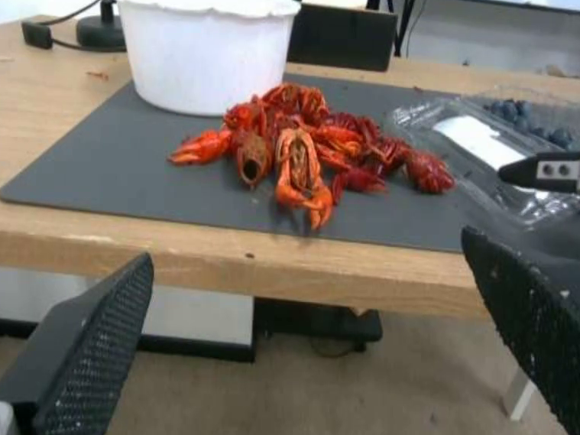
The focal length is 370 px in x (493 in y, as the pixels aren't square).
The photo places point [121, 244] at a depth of 243 millimeters.
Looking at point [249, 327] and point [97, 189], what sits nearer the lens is point [97, 189].
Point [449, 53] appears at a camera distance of 2935 millimeters.
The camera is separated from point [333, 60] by 690 millimeters.
